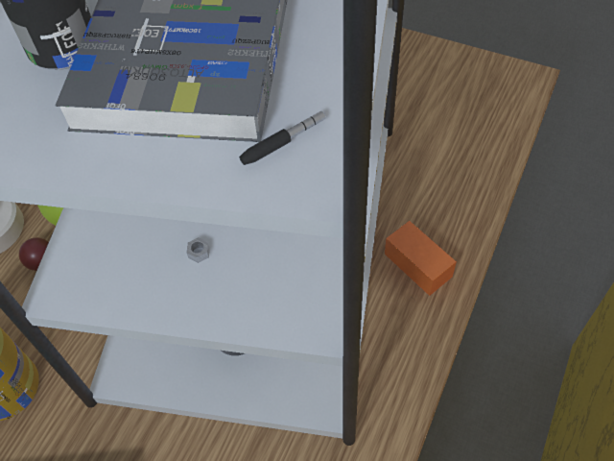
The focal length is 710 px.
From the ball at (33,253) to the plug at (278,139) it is 551 mm.
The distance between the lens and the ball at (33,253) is 890 mm.
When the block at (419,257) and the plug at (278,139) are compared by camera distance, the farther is the block.
